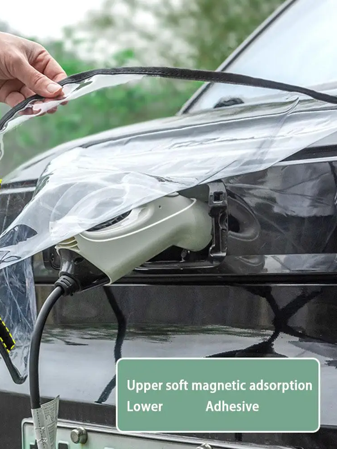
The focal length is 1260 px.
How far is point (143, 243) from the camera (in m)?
1.43
